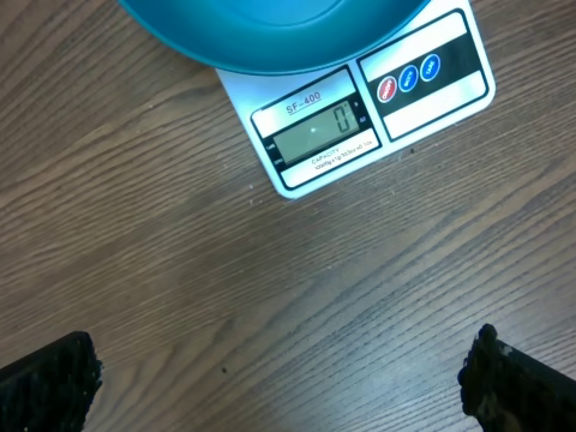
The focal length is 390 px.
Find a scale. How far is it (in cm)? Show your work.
Position in the image: (330, 118)
Edge pixels: (250, 136), (486, 59)
Apparent size = √((486 − 250)² + (136 − 59)²) = 248 px
Real size ≈ 15.3 cm
Distance = focal length × real size ÷ apparent size = 390 × 15.3 ÷ 248 = 24.1 cm
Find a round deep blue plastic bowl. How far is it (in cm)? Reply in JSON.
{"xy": [251, 36], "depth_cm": 22.3}
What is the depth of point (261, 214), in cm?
27.7
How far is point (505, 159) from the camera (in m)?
0.263
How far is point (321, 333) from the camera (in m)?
0.290
